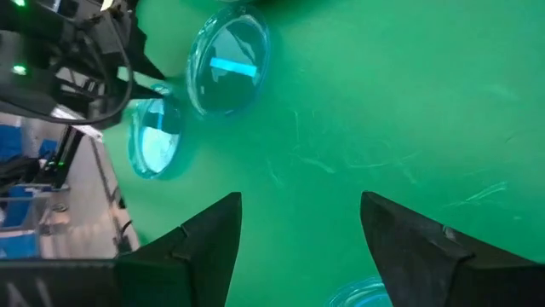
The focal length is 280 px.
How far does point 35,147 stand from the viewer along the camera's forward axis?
3.291 m

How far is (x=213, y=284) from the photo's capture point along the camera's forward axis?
0.240 feet

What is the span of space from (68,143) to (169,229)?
48.6cm

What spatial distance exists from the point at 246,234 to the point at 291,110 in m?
0.153

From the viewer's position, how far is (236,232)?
97 millimetres

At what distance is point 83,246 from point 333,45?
3.388 m

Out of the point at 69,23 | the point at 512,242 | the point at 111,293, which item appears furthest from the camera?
the point at 69,23

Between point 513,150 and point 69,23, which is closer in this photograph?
point 513,150

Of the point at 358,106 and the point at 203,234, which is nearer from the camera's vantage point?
the point at 203,234

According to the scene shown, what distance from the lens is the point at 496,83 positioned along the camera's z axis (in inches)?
7.60

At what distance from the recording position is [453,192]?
203 mm

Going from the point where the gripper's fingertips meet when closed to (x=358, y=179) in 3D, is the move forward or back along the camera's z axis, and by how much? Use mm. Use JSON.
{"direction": "forward", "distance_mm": 139}

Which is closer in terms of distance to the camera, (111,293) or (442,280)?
(111,293)

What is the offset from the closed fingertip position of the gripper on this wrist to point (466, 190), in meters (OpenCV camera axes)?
(0.130, 0.007, 0.089)

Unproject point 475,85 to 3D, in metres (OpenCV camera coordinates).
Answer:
(0.149, -0.051, 0.201)

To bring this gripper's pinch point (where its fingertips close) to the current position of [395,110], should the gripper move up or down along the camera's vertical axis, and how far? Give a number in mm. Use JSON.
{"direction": "up", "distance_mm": 57}

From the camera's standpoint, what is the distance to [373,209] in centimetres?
9.4

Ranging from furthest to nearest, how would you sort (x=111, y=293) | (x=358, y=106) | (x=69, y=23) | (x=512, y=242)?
1. (x=69, y=23)
2. (x=358, y=106)
3. (x=512, y=242)
4. (x=111, y=293)

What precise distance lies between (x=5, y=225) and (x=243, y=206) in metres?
3.923

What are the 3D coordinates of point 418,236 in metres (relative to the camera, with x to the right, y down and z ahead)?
(0.037, 0.021, 0.070)

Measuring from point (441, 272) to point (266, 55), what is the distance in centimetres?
30.6

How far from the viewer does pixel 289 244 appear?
0.938 feet

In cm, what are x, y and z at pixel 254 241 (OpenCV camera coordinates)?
(-2.2, 9.9, 31.5)

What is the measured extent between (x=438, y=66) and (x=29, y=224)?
411.7cm

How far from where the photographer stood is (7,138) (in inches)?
128.44

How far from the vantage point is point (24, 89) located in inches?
10.31

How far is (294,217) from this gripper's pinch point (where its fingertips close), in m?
0.182
